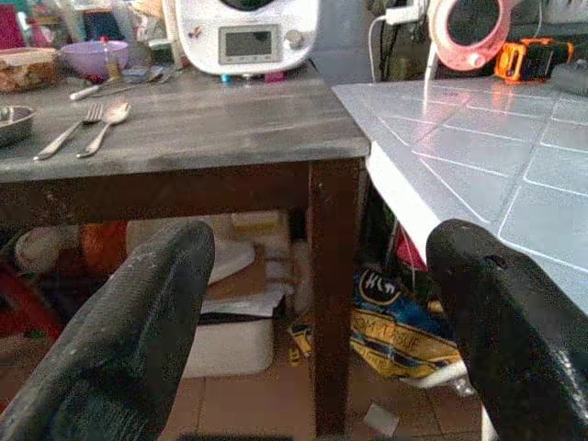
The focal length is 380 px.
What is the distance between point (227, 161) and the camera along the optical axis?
414 millimetres

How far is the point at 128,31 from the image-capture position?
92.7 cm

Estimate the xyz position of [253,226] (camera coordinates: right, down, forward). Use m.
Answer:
(-0.125, 0.015, 1.044)

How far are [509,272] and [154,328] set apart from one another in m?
0.07

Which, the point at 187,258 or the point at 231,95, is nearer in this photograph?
the point at 187,258

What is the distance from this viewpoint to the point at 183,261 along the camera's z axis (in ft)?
0.26

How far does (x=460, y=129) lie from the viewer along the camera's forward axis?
446 mm

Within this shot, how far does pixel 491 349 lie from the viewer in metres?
0.07

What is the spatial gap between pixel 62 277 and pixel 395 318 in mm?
899

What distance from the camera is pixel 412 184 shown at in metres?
0.32

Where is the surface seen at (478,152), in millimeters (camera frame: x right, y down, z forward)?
(181, -69, 377)

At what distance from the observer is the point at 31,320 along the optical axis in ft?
2.92

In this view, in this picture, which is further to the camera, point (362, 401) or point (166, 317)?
point (362, 401)

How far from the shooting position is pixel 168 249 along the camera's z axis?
0.08 metres

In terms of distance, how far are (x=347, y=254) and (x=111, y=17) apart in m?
0.84

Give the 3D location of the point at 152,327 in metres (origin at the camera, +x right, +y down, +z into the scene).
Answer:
(-0.025, 0.018, 0.064)

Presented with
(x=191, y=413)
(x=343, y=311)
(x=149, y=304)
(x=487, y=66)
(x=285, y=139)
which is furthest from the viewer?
(x=191, y=413)

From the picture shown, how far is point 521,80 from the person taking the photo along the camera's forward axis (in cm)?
63.5

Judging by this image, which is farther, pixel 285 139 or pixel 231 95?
pixel 231 95

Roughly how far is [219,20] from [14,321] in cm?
84.3

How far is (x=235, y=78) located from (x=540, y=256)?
66.3cm

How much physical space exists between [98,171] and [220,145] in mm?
135

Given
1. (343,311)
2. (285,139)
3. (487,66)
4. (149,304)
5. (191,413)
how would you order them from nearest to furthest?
(149,304), (285,139), (343,311), (487,66), (191,413)
